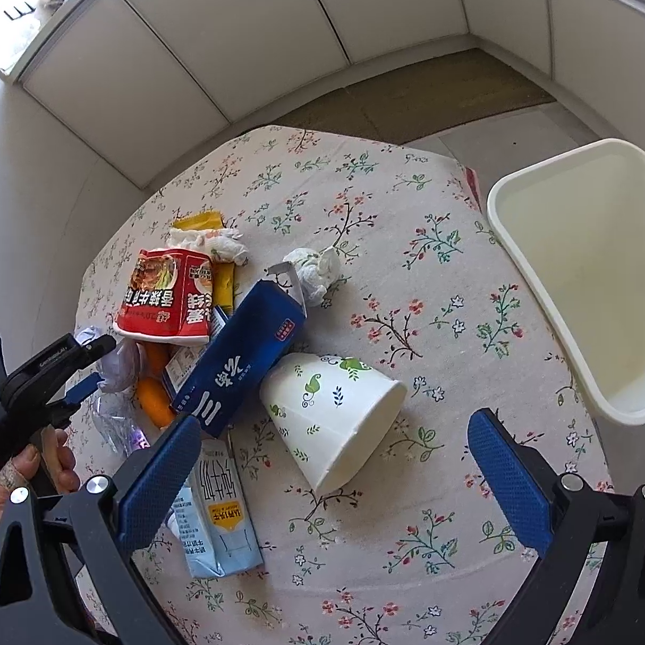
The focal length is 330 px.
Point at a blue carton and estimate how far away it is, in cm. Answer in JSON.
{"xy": [262, 325], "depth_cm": 20.2}
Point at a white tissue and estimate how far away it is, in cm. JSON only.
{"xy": [221, 244], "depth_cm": 29.1}
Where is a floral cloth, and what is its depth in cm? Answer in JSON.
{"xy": [398, 566], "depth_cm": 16.7}
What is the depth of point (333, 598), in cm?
17.0
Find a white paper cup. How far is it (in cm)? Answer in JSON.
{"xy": [330, 407], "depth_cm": 18.5}
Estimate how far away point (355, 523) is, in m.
0.189
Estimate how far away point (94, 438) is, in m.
0.322
